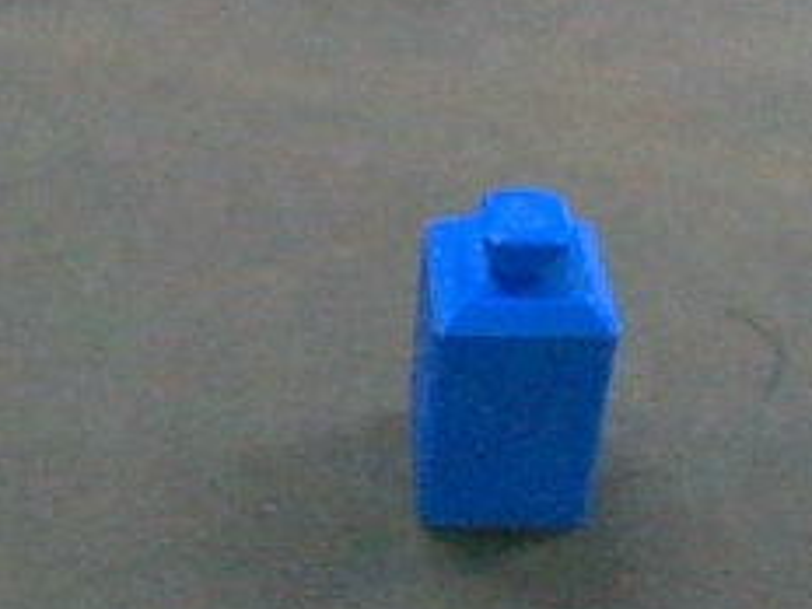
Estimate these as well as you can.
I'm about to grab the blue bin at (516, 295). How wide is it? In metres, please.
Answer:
0.050 m
